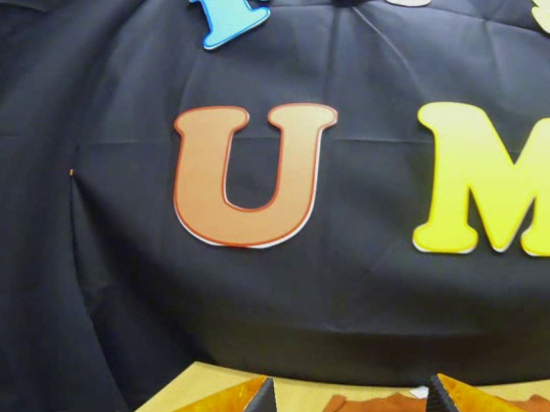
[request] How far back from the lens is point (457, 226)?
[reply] 458 mm
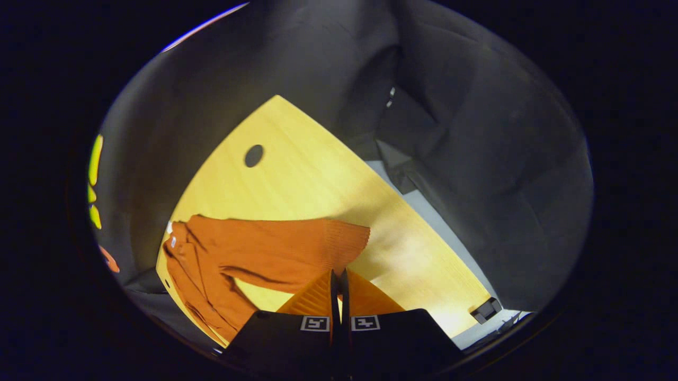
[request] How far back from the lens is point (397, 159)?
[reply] 902 mm
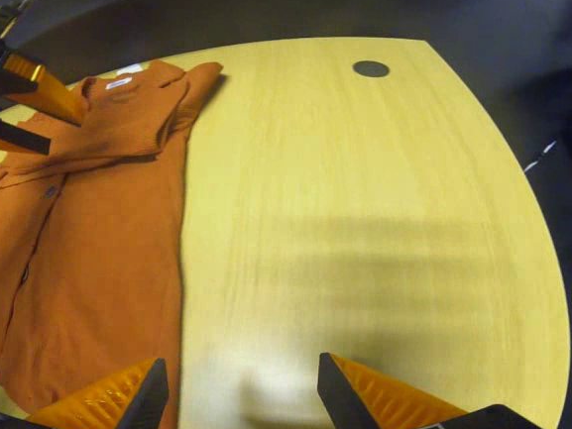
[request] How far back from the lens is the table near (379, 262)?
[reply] 246 mm
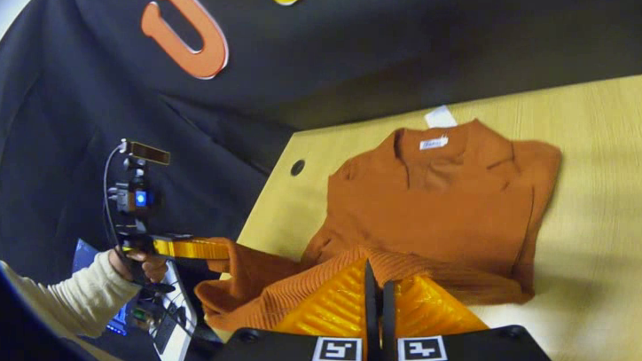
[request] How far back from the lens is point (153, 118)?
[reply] 872 mm
